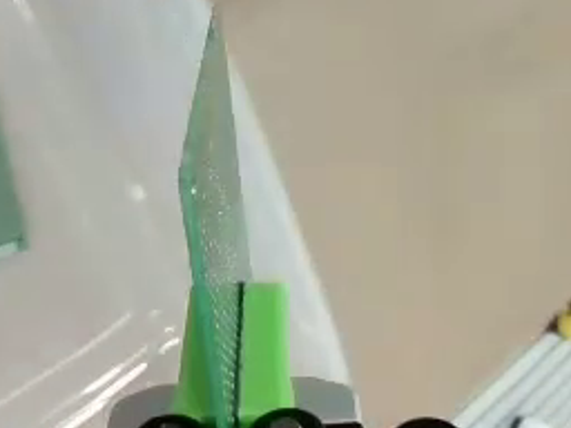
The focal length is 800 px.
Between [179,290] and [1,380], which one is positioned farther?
[179,290]

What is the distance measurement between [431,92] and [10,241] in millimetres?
250

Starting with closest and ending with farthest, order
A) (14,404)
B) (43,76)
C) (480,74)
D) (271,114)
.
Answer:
(43,76)
(14,404)
(271,114)
(480,74)

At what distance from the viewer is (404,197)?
46.2 cm

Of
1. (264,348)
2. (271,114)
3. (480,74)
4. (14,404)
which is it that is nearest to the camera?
(264,348)

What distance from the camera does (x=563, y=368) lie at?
0.856 m

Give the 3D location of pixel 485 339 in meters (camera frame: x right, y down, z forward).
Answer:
(0.138, 0.088, 0.542)

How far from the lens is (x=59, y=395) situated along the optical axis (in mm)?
370

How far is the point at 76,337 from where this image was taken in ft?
1.206

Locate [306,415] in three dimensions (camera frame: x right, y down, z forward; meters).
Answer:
(0.003, 0.029, 0.114)

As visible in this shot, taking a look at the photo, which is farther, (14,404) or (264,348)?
(14,404)

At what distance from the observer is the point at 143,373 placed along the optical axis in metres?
0.391

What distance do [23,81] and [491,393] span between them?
605mm

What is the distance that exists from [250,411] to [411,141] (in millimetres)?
351

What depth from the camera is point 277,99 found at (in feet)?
1.302

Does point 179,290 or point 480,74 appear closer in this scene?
point 179,290

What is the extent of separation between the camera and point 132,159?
1.178 feet

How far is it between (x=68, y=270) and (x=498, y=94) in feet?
0.935

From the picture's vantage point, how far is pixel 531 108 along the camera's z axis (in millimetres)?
510

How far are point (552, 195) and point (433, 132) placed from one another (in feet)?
0.440

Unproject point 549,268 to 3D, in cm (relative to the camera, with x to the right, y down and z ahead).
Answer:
(19.2, 4.2, 56.6)

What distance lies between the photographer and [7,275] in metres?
0.341

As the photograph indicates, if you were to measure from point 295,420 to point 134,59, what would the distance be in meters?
0.254
